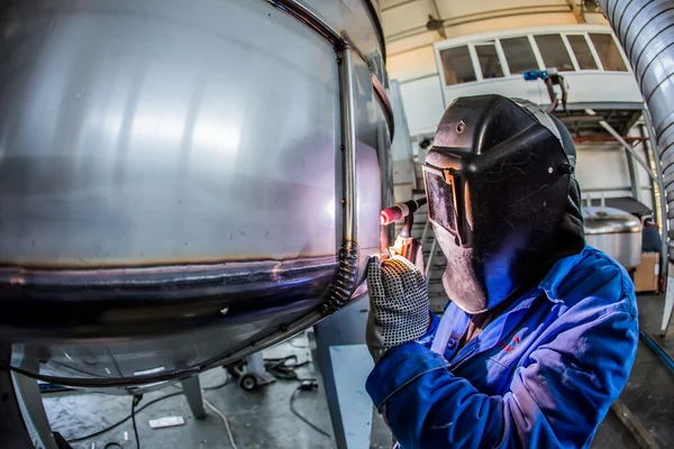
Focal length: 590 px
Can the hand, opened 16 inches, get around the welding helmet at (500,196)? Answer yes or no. Yes
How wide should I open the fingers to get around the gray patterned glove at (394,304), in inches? 3.7 inches
